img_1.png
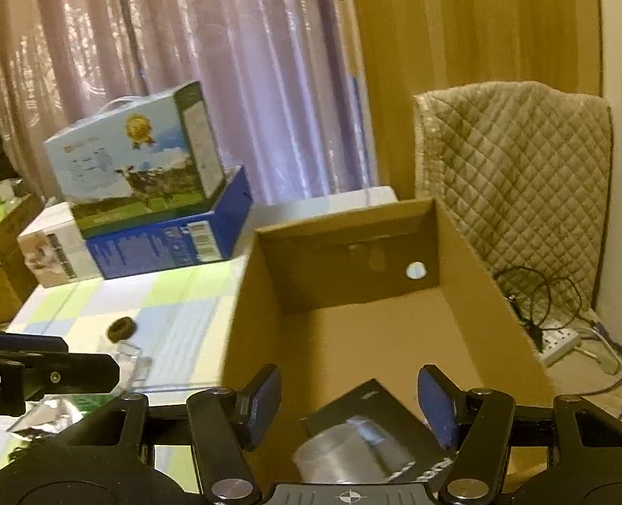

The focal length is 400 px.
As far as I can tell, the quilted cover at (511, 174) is 687 mm from the camera.
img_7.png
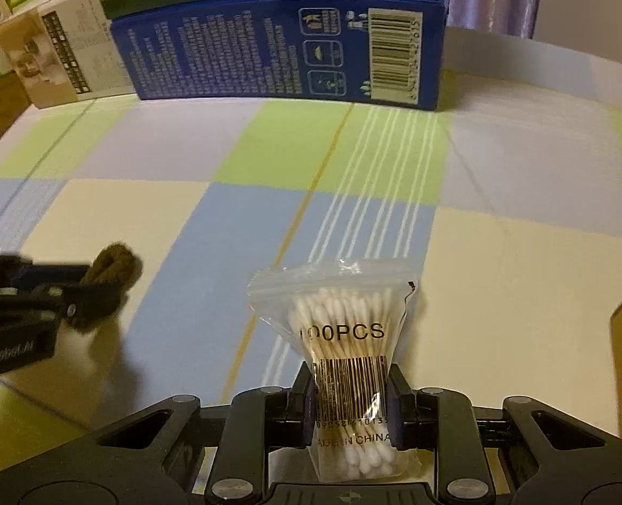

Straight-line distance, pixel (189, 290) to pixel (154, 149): 144 mm.
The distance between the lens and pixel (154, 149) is 295 mm.
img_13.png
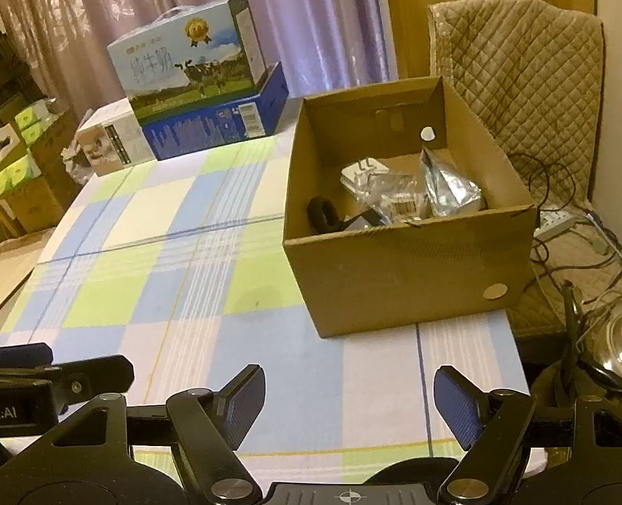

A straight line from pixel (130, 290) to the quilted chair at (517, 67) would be 871 mm long.
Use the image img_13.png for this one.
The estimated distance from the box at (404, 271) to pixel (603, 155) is 825 mm.
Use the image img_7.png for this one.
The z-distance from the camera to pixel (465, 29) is 369 mm.
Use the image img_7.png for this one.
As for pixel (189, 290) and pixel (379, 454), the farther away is pixel (189, 290).
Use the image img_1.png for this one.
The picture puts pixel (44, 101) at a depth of 1517 mm.
